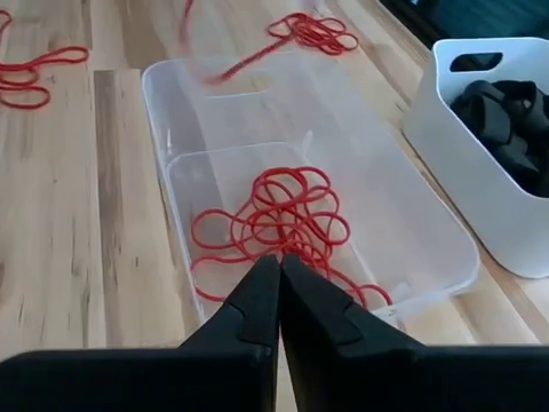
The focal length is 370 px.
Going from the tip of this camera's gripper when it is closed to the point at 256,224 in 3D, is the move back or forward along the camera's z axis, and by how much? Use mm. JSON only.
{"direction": "forward", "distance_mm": 150}

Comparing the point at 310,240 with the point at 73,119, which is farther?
the point at 73,119

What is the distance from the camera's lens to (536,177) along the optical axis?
0.895ft

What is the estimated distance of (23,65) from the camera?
33.4 cm

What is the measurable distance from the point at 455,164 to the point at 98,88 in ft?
1.05

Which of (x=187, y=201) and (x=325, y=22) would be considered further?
(x=325, y=22)

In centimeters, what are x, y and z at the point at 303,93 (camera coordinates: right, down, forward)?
(2.9, -11.6, 38.6)

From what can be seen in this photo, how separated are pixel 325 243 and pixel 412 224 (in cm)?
8.2

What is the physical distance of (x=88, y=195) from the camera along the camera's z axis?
261 millimetres

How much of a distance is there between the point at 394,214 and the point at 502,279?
87 mm

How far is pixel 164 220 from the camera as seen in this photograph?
0.26 m

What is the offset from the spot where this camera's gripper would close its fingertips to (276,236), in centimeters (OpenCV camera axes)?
(-0.2, 0.3, 15.4)

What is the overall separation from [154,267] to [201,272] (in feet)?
0.10

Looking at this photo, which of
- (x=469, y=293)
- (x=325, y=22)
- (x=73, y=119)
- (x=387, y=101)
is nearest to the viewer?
(x=469, y=293)

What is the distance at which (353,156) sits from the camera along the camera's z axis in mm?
337

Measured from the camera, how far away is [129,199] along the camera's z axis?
26.5 cm

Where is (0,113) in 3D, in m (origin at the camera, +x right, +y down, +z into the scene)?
(-0.231, -0.078, 0.294)

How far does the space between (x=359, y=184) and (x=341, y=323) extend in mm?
260

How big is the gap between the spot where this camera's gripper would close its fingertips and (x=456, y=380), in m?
0.07

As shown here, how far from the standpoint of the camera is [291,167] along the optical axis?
314mm

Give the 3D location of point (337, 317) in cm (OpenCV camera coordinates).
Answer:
(1.1, 2.0, 6.7)

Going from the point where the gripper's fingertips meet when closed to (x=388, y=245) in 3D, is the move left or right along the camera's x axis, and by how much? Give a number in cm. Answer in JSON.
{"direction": "right", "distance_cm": 8.1}

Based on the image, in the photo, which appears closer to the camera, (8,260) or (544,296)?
(8,260)

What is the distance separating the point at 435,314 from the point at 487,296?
4.6cm

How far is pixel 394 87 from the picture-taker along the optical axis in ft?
1.38

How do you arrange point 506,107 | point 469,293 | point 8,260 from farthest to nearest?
point 506,107 > point 469,293 > point 8,260

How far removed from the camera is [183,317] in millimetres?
219
